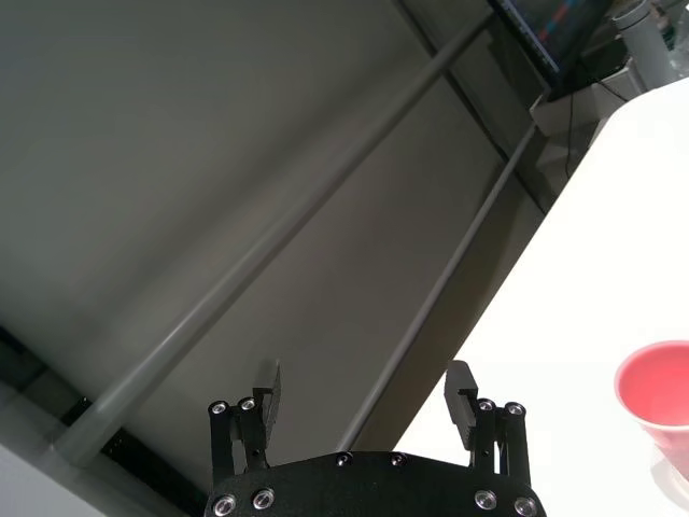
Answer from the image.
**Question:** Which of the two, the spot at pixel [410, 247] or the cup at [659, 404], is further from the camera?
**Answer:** the spot at pixel [410, 247]

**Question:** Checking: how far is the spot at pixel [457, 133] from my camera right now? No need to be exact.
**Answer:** 136 cm

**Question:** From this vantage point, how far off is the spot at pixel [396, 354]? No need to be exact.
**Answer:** 86 cm

